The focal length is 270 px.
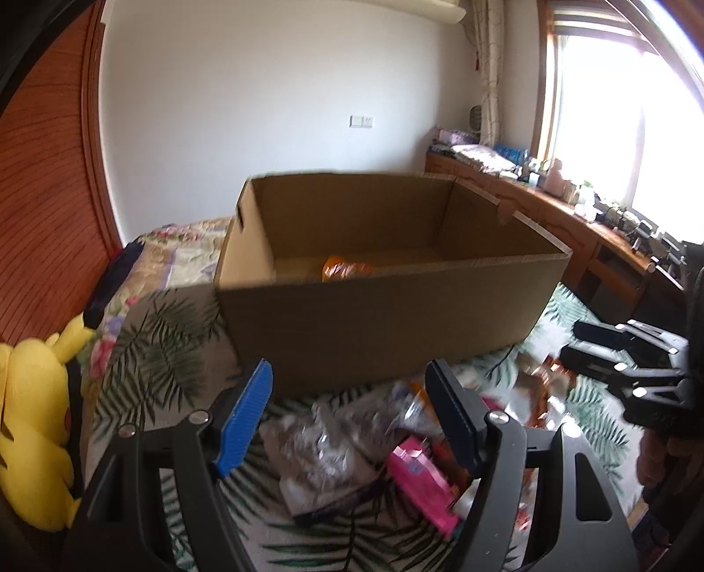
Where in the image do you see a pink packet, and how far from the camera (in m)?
(420,478), 0.133 m

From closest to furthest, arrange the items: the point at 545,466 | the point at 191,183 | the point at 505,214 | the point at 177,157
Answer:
1. the point at 545,466
2. the point at 505,214
3. the point at 177,157
4. the point at 191,183

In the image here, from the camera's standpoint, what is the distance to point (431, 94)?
1.653 metres

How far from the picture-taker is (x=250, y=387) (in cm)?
9.5

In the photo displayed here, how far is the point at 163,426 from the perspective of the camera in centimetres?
16.8

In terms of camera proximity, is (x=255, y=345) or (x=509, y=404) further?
(x=509, y=404)

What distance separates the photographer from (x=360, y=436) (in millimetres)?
177

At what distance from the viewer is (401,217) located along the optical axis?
389 millimetres

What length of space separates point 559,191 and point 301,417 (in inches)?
69.41

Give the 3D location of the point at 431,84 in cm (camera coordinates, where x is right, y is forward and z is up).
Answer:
(64.4, 159.6, 164.4)

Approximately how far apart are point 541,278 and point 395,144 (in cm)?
202.8

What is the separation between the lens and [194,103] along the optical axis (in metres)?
1.224

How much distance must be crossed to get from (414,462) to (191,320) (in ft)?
0.886

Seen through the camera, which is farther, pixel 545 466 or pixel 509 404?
pixel 509 404

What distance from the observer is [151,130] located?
1.205 meters

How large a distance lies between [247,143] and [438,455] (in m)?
1.945

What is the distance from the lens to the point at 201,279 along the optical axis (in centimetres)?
74.6

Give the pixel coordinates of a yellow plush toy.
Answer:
(33, 418)

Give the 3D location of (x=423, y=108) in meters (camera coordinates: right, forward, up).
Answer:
(0.574, 1.722, 1.448)
